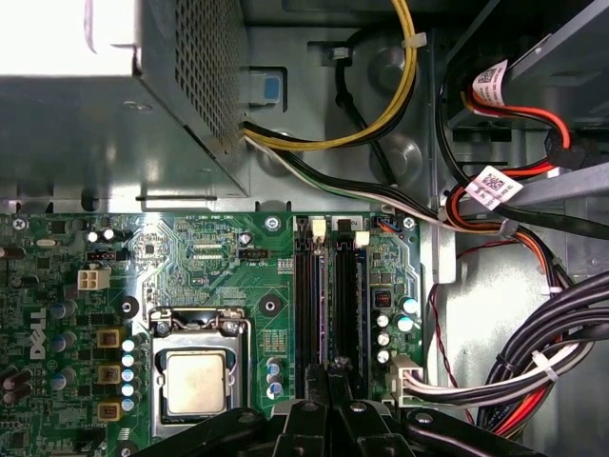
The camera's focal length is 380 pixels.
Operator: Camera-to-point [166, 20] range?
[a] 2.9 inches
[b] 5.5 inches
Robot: a
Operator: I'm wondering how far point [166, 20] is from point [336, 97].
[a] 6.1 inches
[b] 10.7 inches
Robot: a
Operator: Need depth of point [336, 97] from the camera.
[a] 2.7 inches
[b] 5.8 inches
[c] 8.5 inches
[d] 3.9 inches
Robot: c
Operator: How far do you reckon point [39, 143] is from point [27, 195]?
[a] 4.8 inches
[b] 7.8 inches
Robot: a
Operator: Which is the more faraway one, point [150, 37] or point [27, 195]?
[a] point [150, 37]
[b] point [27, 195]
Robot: b
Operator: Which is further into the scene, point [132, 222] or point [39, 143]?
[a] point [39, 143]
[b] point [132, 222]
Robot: b
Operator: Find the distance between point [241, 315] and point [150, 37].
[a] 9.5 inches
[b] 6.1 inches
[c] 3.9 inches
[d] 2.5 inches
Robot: b
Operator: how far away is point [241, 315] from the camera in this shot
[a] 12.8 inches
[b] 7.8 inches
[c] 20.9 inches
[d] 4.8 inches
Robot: b
